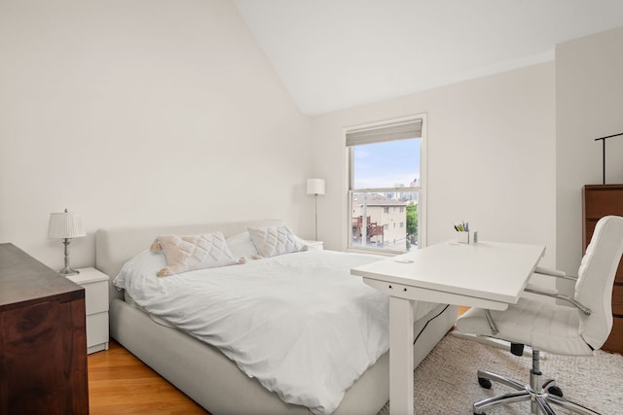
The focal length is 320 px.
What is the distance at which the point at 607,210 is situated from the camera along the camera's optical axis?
2.32m

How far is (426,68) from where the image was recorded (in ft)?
11.4

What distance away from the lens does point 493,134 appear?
3.36 meters

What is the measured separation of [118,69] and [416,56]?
292cm

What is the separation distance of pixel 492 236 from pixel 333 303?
8.34 feet

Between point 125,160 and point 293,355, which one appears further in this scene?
point 125,160

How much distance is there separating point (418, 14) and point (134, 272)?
336 centimetres

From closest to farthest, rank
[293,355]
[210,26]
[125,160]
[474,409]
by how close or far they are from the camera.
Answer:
[293,355]
[474,409]
[125,160]
[210,26]

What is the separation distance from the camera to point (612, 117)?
2.65 meters

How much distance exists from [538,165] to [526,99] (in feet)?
2.21

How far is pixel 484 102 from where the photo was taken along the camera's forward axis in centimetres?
340

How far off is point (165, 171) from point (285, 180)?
167cm

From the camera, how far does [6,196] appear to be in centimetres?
231

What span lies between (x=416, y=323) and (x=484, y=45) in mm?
2745

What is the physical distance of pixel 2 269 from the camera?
1.18 metres

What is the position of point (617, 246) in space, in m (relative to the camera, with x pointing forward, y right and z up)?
(1.33, 1.28, -0.16)

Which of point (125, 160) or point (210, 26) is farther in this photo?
point (210, 26)

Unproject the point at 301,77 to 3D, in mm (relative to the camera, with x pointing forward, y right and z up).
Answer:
(4176, -134, 1712)

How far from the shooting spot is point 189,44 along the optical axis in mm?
3355

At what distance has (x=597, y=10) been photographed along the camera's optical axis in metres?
2.55

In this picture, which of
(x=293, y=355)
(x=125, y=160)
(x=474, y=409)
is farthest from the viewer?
(x=125, y=160)

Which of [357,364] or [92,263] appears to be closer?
[357,364]

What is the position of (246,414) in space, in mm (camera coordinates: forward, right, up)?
(1424, -290, -928)
